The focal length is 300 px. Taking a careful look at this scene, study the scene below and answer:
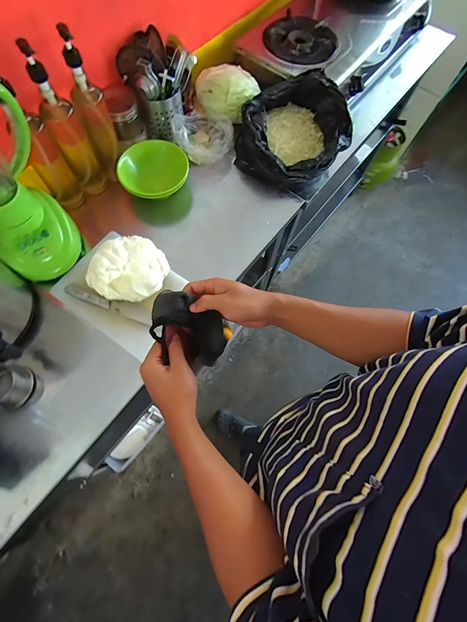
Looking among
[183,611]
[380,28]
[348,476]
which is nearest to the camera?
[348,476]

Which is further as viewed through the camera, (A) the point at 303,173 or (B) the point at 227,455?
(B) the point at 227,455

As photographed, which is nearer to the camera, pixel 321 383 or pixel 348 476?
pixel 348 476

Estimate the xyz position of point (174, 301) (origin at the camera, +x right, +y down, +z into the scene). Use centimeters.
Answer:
(-8.7, -1.4, 44.1)

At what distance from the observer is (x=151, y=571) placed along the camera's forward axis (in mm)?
1126

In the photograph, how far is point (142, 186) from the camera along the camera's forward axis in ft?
2.49

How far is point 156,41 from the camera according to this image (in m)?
0.66

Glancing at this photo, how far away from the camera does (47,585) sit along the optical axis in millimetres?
1083

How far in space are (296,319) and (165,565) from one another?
4.039 ft

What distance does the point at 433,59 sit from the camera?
1.07 meters

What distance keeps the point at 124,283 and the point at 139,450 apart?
0.77m

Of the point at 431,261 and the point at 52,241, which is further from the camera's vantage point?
the point at 431,261

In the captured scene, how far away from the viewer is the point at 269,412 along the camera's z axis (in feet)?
4.55

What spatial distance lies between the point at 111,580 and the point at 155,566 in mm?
159

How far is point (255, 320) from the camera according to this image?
0.45m

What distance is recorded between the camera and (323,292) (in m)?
1.57

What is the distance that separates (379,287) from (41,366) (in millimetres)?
1517

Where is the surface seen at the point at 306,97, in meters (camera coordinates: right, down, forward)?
(0.190, -0.553, 0.776)

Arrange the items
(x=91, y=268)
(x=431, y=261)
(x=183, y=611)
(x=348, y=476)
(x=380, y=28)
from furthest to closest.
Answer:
(x=431, y=261), (x=183, y=611), (x=380, y=28), (x=91, y=268), (x=348, y=476)

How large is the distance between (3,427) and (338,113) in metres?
1.03

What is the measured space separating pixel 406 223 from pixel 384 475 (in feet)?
5.96

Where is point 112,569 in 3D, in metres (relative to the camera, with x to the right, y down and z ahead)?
(-0.454, 0.969, 1.124)

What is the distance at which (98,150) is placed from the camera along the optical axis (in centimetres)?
71.1
